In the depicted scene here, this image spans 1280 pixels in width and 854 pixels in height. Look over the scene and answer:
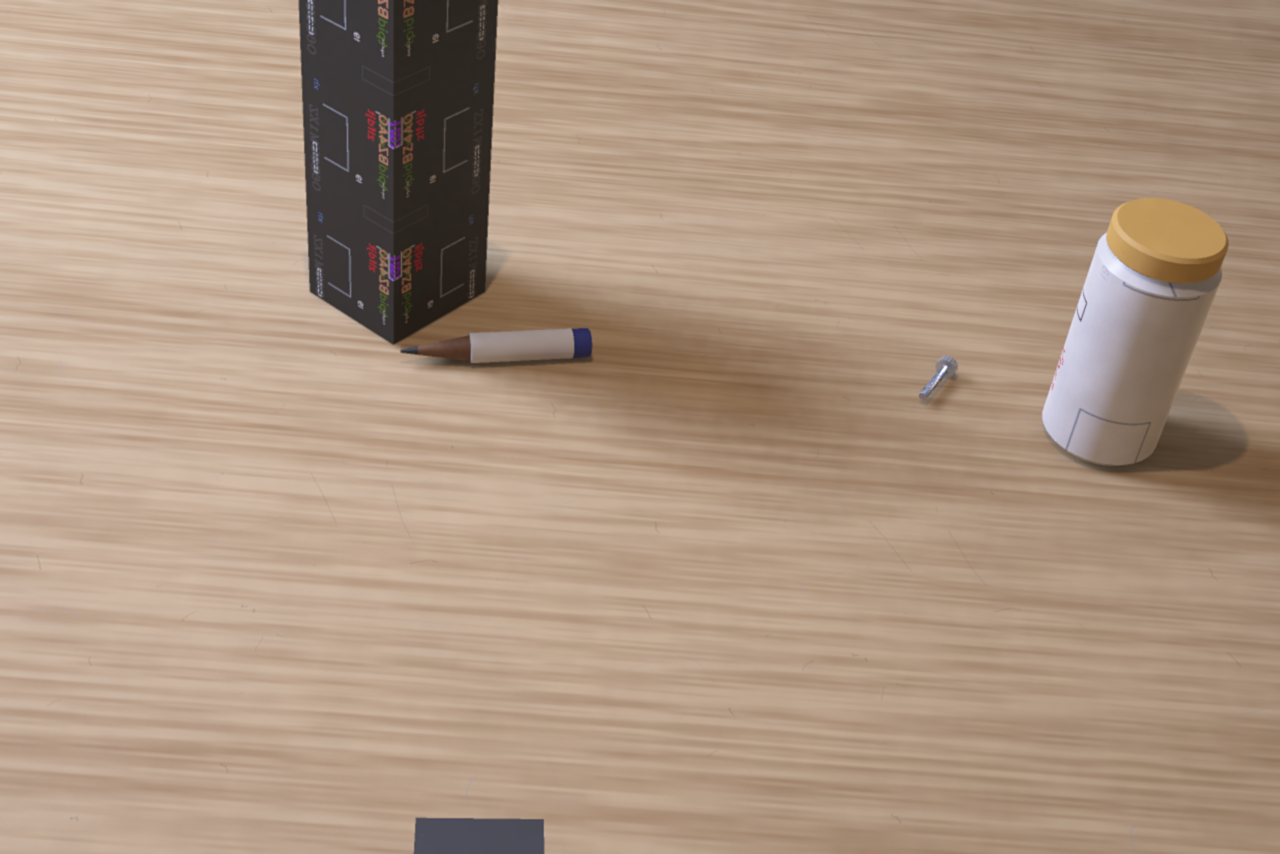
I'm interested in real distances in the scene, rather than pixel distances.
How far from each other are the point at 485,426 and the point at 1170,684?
364 millimetres

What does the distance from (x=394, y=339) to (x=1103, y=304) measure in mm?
378

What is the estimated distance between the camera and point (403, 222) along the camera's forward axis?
0.872 m

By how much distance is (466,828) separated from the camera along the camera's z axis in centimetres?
62.3

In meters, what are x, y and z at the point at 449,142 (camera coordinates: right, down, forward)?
(-0.100, -0.149, 0.870)

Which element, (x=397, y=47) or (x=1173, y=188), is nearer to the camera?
(x=397, y=47)

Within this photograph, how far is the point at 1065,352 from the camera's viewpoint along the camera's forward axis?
88.3 centimetres

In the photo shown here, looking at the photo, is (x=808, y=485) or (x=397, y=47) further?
(x=808, y=485)

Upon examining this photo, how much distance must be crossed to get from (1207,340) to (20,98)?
2.507 feet

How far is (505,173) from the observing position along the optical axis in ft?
3.494

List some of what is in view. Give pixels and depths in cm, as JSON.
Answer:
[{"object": "bolt", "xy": [943, 371], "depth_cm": 93.6}]

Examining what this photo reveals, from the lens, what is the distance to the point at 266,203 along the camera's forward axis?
101.3 cm

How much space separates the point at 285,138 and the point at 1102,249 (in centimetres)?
52.6

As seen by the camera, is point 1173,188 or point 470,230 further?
point 1173,188

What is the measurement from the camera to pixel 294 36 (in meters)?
1.176

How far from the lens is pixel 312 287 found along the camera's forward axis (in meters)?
0.943

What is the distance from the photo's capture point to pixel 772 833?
693mm

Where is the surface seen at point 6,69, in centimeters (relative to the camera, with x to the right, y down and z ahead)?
(-42.1, -23.7, 110.3)
